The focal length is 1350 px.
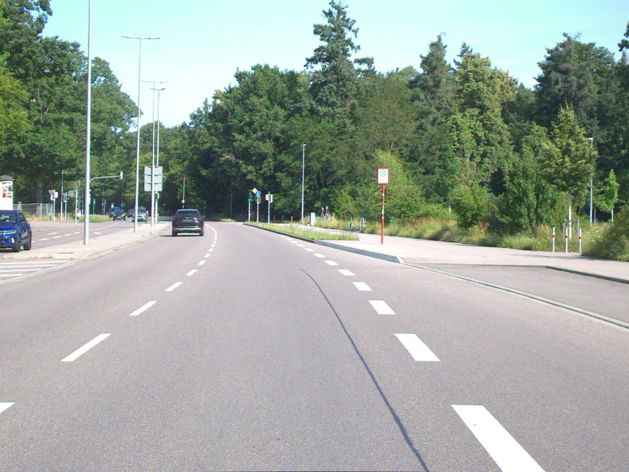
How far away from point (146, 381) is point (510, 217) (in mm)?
52286

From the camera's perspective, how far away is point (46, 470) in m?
7.83

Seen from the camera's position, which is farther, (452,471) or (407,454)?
(407,454)

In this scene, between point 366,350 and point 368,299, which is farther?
point 368,299

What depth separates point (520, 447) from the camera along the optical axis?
8.57 m

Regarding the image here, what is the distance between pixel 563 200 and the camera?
200 feet

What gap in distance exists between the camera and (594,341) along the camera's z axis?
15.6 m

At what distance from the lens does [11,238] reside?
49.2m

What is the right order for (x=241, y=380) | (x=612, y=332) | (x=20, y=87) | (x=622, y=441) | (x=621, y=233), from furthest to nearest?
(x=20, y=87) → (x=621, y=233) → (x=612, y=332) → (x=241, y=380) → (x=622, y=441)

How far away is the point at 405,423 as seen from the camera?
30.9 ft

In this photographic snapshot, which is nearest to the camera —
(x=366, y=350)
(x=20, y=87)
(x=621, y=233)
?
(x=366, y=350)

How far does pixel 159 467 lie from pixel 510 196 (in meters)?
55.4

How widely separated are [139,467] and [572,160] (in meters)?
48.6

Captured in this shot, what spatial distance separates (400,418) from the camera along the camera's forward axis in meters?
9.72

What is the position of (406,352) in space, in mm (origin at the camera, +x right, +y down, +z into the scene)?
(960, 1201, 14051)

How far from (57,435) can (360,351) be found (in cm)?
553

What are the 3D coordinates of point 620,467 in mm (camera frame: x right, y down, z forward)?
(1840, 1379, 8096)

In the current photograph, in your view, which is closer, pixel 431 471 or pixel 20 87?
pixel 431 471

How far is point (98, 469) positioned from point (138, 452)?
1.75ft

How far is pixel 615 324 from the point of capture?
17943 millimetres

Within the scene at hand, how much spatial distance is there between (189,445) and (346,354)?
17.5 feet

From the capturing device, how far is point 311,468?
778 cm

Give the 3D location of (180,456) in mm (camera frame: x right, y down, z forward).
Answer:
(-815, 1327, 8184)
